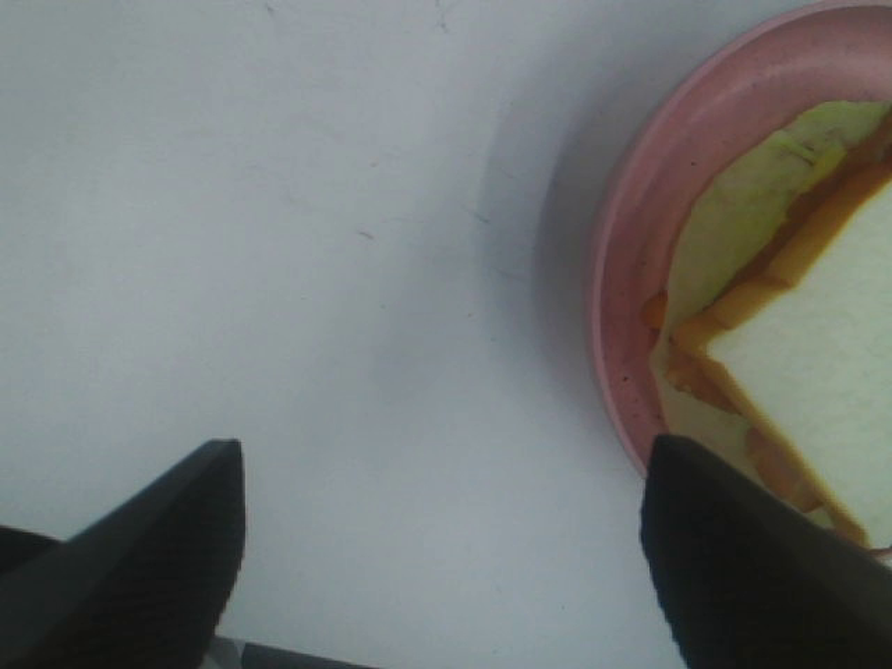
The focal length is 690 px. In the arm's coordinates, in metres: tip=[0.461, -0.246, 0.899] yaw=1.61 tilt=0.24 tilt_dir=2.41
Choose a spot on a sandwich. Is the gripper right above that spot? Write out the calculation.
Sandwich: pixel (823, 350)
Where the gripper would land: (370, 316)
Gap right in the picture ≈ 0.151 m
Gap up in the picture ≈ -0.005 m
Picture right, in the arm's axes = (cos(yaw), sin(yaw)) = (cos(1.61), sin(1.61)) = (-0.039, 0.999)
Picture up, in the arm's axes = (-sin(yaw), cos(yaw)) = (-0.999, -0.039)
Move = gap right * picture right + gap up * picture up = 0.151 * (-0.039, 0.999) + (-0.005) * (-0.999, -0.039) = (-0.001, 0.151) m
Target = tip + move = (0.461, -0.246) + (-0.001, 0.151) = (0.460, -0.095) m
Distance to move = sqrt((-0.001)^2 + 0.151^2) = 0.151 m
Lined up (within 0.02 m)? 0.151 >= 0.02, so no
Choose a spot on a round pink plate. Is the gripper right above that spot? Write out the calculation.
Round pink plate: pixel (627, 251)
Where the gripper would land: (370, 316)
Gap right in the picture ≈ 0.099 m
Gap up in the picture ≈ 0.024 m
Picture right, in the arm's axes = (cos(yaw), sin(yaw)) = (cos(1.61), sin(1.61)) = (-0.039, 0.999)
Picture up, in the arm's axes = (-sin(yaw), cos(yaw)) = (-0.999, -0.039)
Move = gap right * picture right + gap up * picture up = 0.099 * (-0.039, 0.999) + 0.024 * (-0.999, -0.039) = (-0.028, 0.098) m
Target = tip + move = (0.461, -0.246) + (-0.028, 0.098) = (0.433, -0.148) m
Distance to move = sqrt((-0.028)^2 + 0.098^2) = 0.102 m
Lined up (within 0.02 m)? 0.102 >= 0.02, so no
